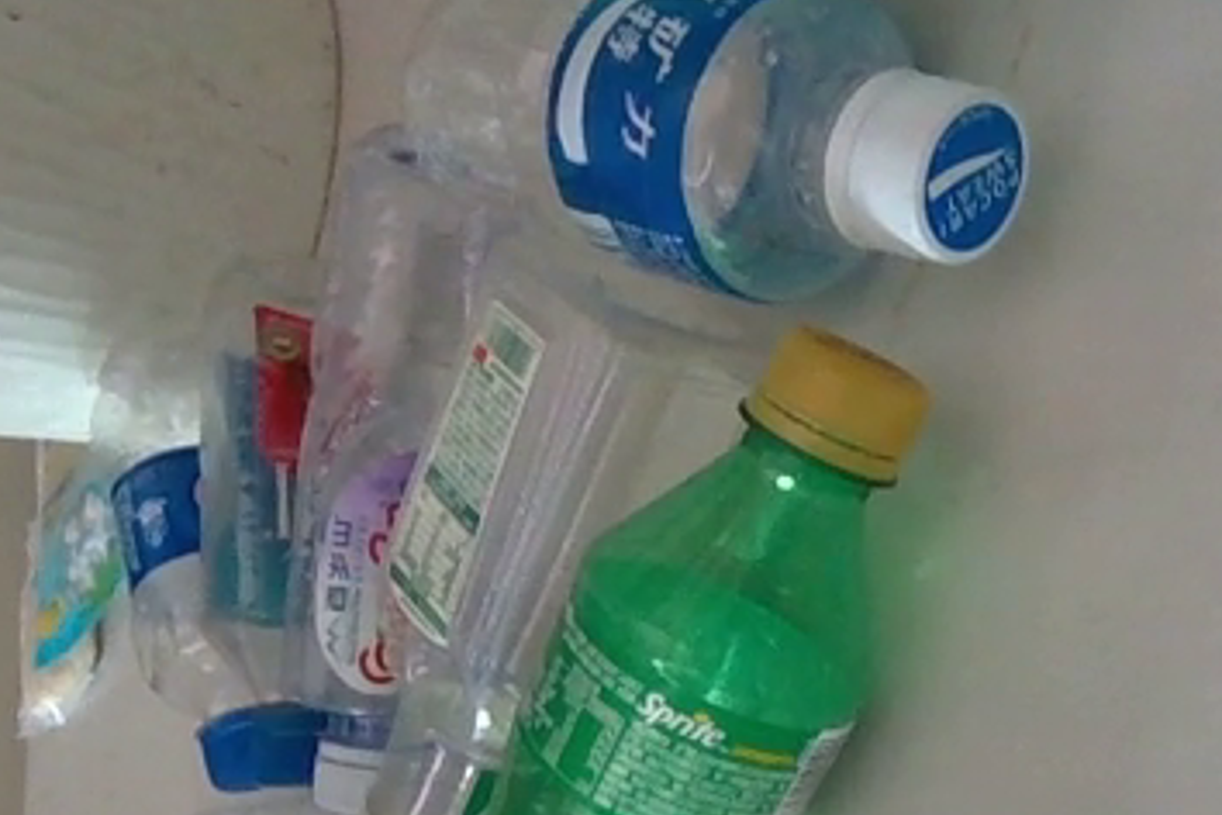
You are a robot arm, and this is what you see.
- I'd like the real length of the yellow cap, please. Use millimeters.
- 28 millimetres
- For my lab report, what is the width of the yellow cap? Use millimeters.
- 20 millimetres
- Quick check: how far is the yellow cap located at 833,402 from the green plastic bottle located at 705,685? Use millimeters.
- 54 millimetres
